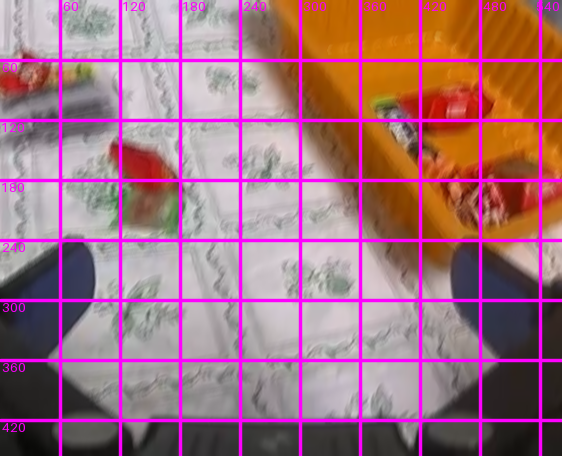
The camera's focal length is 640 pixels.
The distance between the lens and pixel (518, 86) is 48.5 cm.
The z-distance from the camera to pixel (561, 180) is 38.4 cm.
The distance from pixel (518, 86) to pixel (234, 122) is 23.5 cm.
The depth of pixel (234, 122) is 42.8 cm.
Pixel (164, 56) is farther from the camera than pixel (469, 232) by 15.7 cm.
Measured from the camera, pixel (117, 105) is 39.6 cm away.
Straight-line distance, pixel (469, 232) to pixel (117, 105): 23.1 cm.
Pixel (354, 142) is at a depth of 40.8 cm.
